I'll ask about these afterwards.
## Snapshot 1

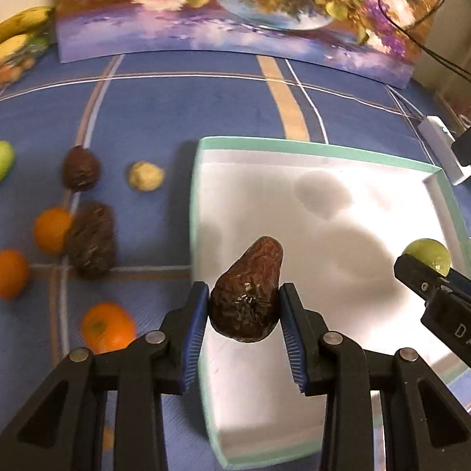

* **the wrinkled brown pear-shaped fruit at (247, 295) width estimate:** 2.9 centimeters.
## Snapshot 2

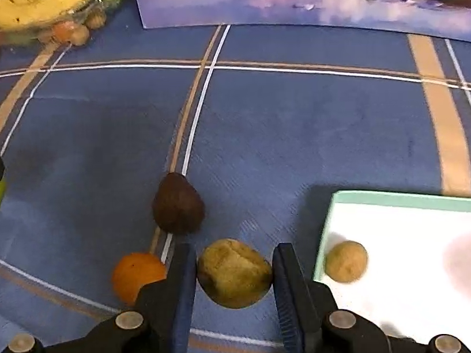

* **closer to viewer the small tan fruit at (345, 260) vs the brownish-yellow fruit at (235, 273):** The brownish-yellow fruit.
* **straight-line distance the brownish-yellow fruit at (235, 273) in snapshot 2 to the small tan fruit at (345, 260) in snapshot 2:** 10.4 centimeters.
